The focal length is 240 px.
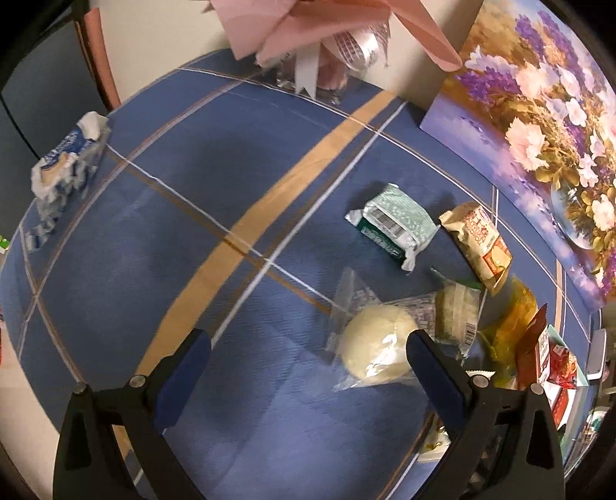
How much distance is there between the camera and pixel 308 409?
0.152 metres

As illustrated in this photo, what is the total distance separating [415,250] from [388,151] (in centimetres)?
14.6

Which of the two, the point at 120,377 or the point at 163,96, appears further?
the point at 163,96

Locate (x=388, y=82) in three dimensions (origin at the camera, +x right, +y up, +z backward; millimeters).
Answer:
(145, 323, -310)

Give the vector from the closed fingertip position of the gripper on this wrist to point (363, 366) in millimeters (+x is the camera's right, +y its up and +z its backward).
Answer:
(37, -32, -10)

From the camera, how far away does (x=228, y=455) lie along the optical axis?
13.0 centimetres

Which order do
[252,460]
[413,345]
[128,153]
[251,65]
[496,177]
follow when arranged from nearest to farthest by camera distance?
[413,345] < [252,460] < [128,153] < [496,177] < [251,65]

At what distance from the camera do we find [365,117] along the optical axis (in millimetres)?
277

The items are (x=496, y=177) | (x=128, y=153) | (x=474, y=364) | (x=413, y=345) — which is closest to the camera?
(x=413, y=345)

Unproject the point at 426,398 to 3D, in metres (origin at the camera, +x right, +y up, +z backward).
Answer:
(0.103, -0.116, -0.161)

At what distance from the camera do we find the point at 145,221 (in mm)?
189

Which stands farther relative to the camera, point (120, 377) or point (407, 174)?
point (407, 174)

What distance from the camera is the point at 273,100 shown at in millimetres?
271

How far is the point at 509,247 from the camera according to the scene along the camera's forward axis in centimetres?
23.1

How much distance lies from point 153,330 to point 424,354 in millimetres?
190

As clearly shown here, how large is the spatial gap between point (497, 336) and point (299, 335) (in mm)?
187

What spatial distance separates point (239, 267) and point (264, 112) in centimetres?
21.3

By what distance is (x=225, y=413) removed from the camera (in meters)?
0.143

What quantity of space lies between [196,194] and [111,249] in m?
0.106

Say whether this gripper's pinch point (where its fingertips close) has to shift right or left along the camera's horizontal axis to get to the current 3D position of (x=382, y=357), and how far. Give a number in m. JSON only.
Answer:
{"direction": "right", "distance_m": 0.049}

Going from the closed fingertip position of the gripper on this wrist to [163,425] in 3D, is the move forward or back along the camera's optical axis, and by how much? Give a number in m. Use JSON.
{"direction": "back", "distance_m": 0.078}

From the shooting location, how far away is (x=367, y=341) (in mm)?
141

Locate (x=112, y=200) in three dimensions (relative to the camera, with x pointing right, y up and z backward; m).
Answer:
(-0.220, 0.072, -0.193)

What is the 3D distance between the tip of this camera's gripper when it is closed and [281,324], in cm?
4.8

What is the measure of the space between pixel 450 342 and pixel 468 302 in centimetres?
4.1

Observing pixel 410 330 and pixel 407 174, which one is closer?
pixel 410 330

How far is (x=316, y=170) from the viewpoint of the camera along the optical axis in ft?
0.750
